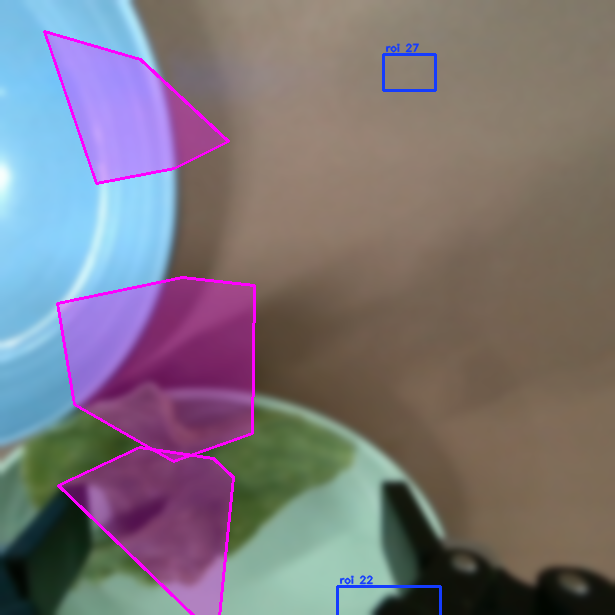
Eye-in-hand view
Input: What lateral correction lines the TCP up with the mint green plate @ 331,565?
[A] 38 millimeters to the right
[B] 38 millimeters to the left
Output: [A]
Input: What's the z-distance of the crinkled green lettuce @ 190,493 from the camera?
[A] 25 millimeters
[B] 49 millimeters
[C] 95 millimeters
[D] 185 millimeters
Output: [D]
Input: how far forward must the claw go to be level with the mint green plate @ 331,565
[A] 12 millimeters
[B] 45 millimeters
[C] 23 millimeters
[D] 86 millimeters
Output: [B]
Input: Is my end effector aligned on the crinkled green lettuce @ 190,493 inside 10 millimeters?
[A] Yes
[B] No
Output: [B]
